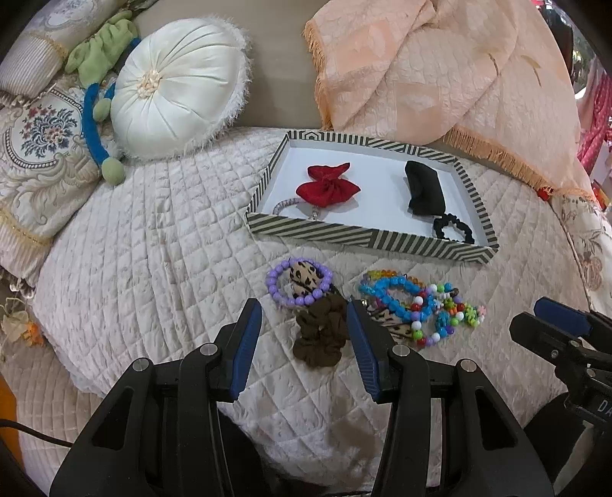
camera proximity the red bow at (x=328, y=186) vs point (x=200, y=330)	Point (x=200, y=330)
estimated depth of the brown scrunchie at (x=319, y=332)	18.6 cm
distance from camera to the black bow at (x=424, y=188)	30.3 cm
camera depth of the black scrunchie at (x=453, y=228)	29.3 cm
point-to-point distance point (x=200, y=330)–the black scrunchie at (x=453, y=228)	35.2 cm
